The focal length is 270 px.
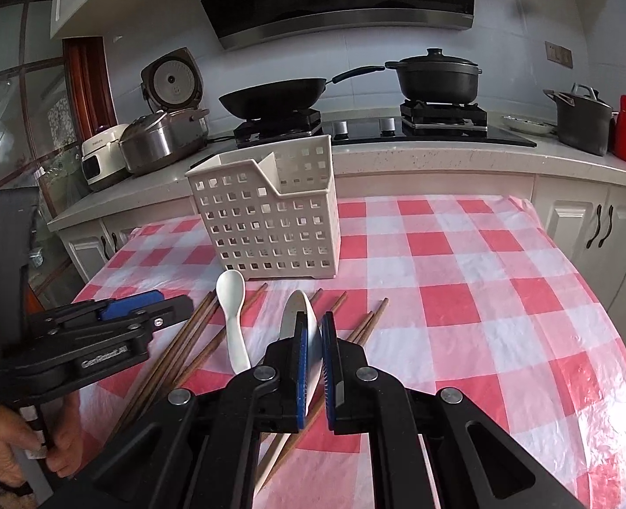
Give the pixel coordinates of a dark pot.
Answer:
(582, 118)

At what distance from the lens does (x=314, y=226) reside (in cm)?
27.4

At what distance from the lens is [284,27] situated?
2.238 ft

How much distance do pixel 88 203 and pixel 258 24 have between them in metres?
0.844

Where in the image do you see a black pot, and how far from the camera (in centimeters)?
(437, 79), 50.1 centimeters

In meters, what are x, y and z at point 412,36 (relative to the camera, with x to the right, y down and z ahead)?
(0.367, -0.801, 0.703)

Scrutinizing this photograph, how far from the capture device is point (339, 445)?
0.154 meters

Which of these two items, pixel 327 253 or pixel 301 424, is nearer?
pixel 301 424

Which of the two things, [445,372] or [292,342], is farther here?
[445,372]

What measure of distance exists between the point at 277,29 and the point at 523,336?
1.041 metres

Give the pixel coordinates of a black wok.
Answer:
(275, 95)

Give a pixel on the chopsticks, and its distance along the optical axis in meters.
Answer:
(188, 351), 0.243 meters

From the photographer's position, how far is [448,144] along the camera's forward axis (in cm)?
42.8

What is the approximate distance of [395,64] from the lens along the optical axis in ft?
1.748

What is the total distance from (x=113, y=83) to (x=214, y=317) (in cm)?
145.5

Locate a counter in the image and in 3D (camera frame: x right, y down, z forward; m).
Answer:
(442,153), at (0.222, -0.174, 0.405)

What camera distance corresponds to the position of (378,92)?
0.862 m

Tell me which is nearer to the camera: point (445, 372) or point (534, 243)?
point (445, 372)

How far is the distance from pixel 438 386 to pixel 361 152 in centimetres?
37.5

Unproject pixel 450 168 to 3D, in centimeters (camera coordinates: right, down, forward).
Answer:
(24.2, -15.1, 41.7)

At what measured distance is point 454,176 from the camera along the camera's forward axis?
435 millimetres

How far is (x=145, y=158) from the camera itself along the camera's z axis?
71.3cm
